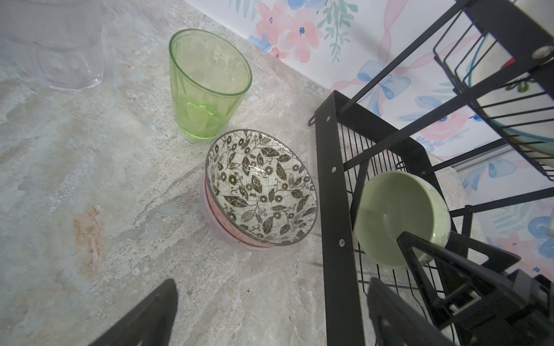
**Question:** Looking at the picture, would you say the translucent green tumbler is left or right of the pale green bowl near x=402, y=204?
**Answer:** left

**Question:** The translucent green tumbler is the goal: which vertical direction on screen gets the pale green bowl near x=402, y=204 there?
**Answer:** up

